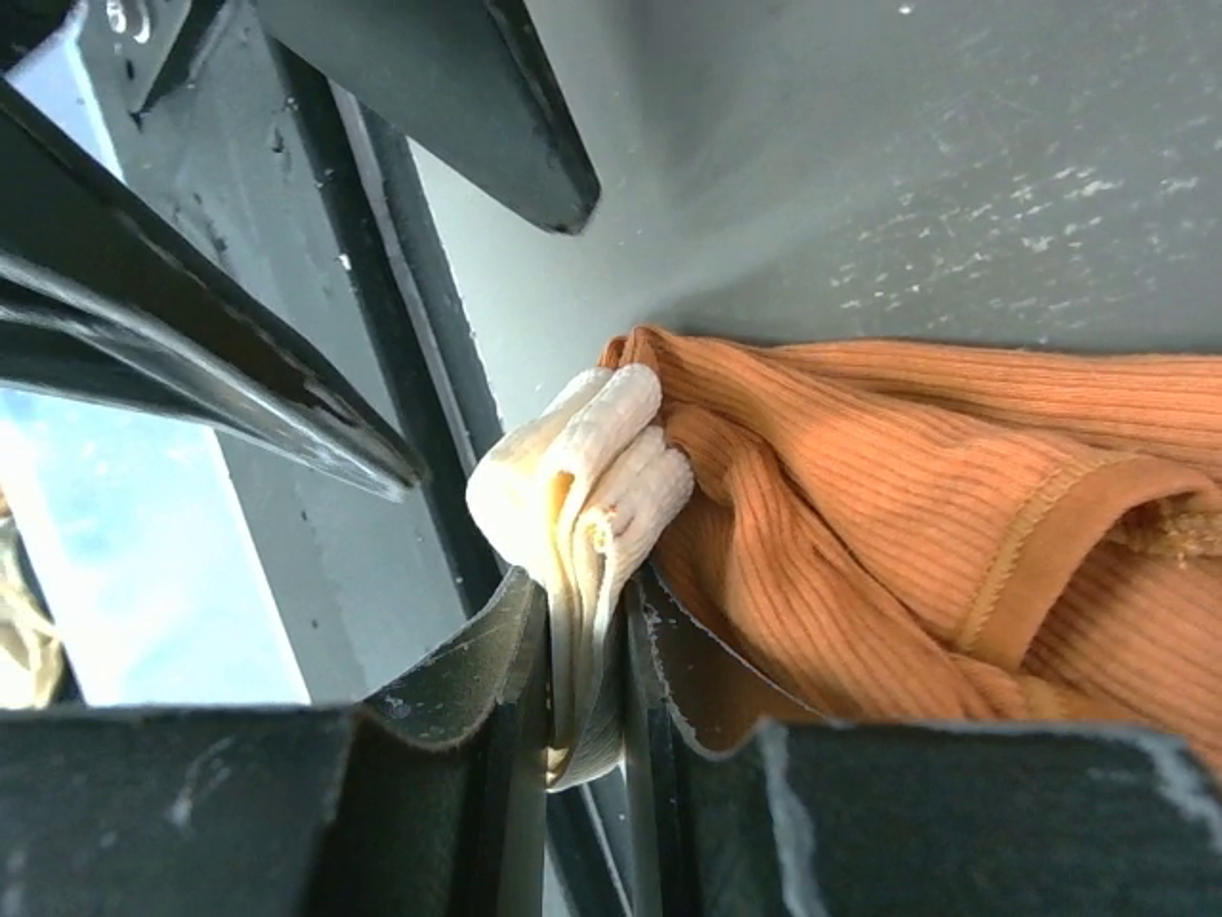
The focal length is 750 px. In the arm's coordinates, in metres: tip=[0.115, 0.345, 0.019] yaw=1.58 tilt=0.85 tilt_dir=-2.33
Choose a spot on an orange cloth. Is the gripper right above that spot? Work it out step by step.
Orange cloth: pixel (961, 533)
Spot straight below the gripper: (625, 548)
Gap right in the image ≈ 0.068 m
Gap up in the image ≈ 0.030 m
Image right, in the arm's axes = (cos(yaw), sin(yaw)) = (cos(1.58), sin(1.58)) = (-0.009, 1.000)
Image up, in the arm's axes = (-sin(yaw), cos(yaw)) = (-1.000, -0.009)
Move = gap right × image right + gap up × image up = 0.068 × (-0.009, 1.000) + 0.030 × (-1.000, -0.009) = (-0.031, 0.068) m
Goal = tip + move = (0.115, 0.345) + (-0.031, 0.068) = (0.084, 0.413) m
Distance to move = √((-0.031)² + 0.068²) = 0.075 m
Lined up (within 0.02 m)? 0.075 ≥ 0.02, so no
